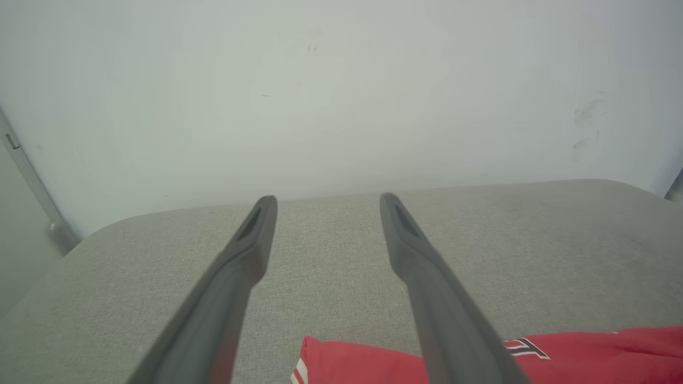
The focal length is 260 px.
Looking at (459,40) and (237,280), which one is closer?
(237,280)

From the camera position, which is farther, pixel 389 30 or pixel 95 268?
pixel 389 30

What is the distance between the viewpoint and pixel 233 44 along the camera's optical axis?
0.51 metres

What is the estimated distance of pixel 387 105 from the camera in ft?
1.97

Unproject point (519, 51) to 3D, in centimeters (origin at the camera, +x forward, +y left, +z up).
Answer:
(58.4, -41.2, 30.1)

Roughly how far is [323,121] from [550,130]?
0.61 m

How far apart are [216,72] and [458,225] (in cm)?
53.6

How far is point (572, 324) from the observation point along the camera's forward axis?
0.823 ft

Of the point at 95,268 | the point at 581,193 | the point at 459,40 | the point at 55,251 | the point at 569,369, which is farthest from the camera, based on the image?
the point at 55,251

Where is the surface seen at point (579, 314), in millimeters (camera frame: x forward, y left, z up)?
(259, -250, -139)

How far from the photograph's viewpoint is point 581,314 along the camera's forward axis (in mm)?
259

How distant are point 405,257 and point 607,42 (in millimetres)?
898

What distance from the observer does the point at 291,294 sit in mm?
291

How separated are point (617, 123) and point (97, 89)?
4.271 feet

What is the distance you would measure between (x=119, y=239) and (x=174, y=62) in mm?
348

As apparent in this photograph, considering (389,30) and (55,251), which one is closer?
(389,30)

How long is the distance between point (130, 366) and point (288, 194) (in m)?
0.47

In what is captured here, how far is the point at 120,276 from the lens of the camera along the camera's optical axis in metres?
0.32

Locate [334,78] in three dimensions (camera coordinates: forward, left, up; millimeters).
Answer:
(560, 11, 224)

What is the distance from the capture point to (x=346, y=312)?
0.27 meters

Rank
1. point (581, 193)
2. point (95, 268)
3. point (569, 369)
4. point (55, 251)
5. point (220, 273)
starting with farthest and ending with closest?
point (55, 251)
point (581, 193)
point (95, 268)
point (569, 369)
point (220, 273)

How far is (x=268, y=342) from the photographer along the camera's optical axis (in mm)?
243

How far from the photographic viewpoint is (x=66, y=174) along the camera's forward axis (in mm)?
600
